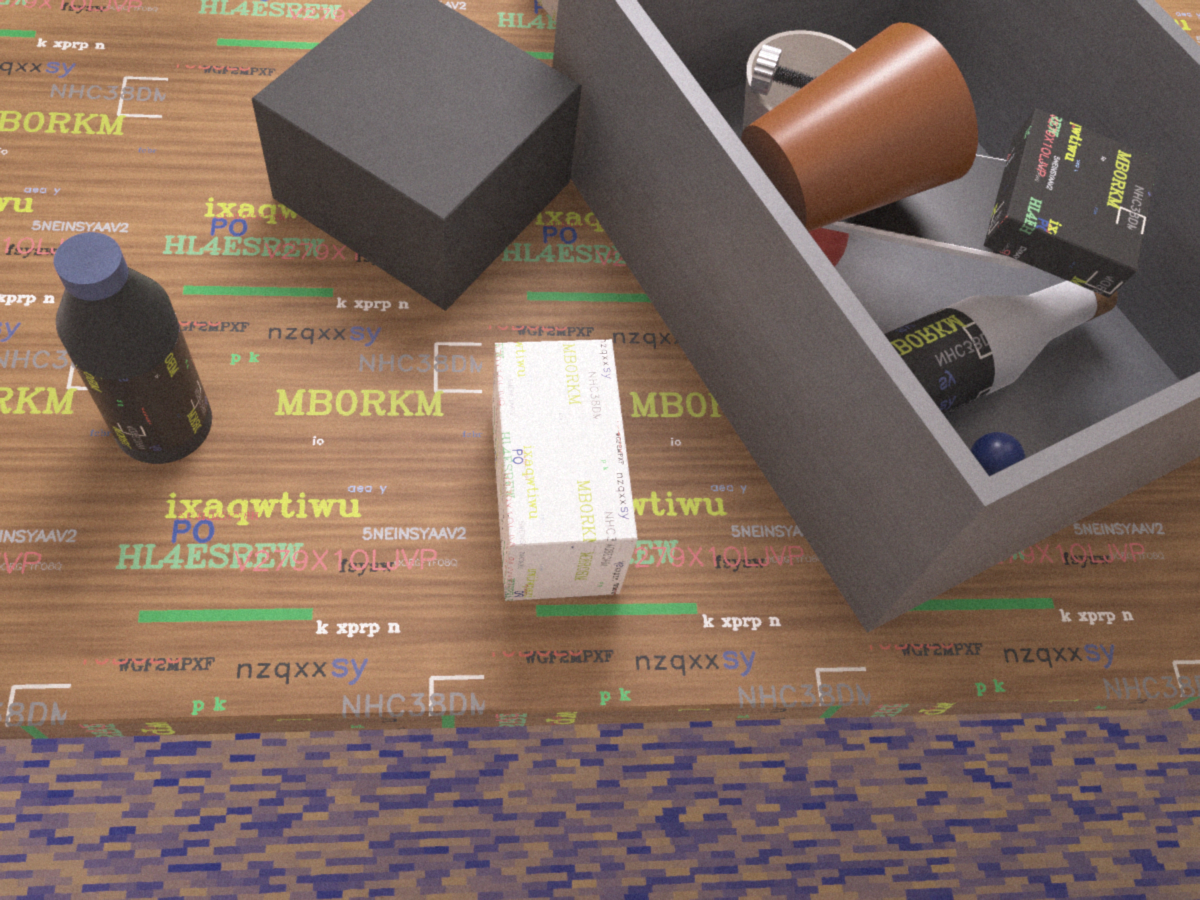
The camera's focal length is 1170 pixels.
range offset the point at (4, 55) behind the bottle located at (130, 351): 22.4 cm.
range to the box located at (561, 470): 60.4 cm.
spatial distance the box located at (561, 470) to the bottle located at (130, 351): 22.1 cm.
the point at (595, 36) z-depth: 67.9 cm.
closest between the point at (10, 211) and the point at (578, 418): The point at (578, 418).
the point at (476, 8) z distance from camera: 86.4 cm.
